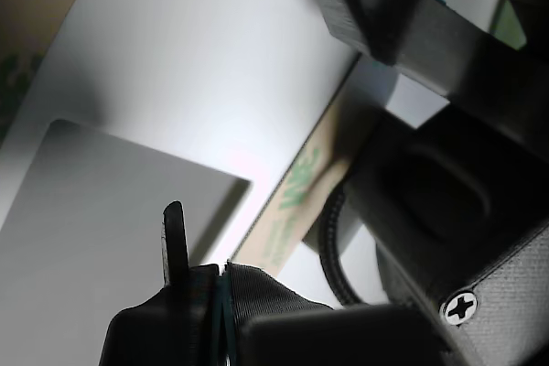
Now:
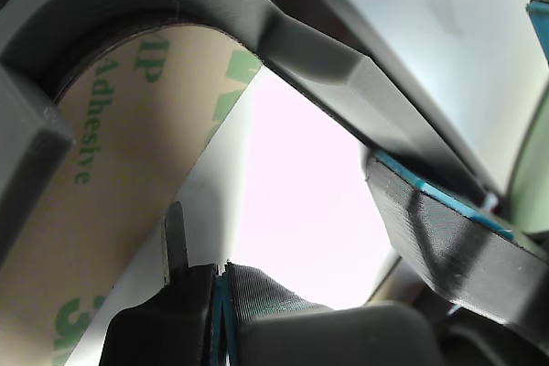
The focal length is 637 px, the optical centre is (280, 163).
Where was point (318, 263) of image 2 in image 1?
[259, 59]
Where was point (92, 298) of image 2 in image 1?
[30, 60]
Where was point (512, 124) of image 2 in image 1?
[477, 8]
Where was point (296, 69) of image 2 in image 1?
out of view
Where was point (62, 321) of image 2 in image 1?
[1, 84]
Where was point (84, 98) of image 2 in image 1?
out of view
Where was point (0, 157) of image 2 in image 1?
out of view
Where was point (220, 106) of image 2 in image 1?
out of view
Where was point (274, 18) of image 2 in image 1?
out of view
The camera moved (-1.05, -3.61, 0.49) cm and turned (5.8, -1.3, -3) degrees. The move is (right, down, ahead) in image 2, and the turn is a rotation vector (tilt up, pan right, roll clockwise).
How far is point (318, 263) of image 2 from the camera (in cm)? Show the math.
In image 1: (259, 59)
Lens distortion: small
Without the rotation = (259, 59) rotated by (-5.8, 1.3, 3) degrees = (277, 124)
Shift in y = 124 − 263 = -139 px
Pixels from centre = 124 − 163 = -39 px
Depth = (focal length × move down − pixels from centre × move ahead) ÷ shift = (637 × (-3.61) − (-39) × 0.49) ÷ (-139) = (-2299.57 − (-19.11)) ÷ (-139) = -2280.46 ÷ (-139) = 16.4 cm
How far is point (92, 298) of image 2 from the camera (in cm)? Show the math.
In image 1: (30, 60)
Lens distortion: too large to triangulate
Depth by eye ≈ 11.0 cm
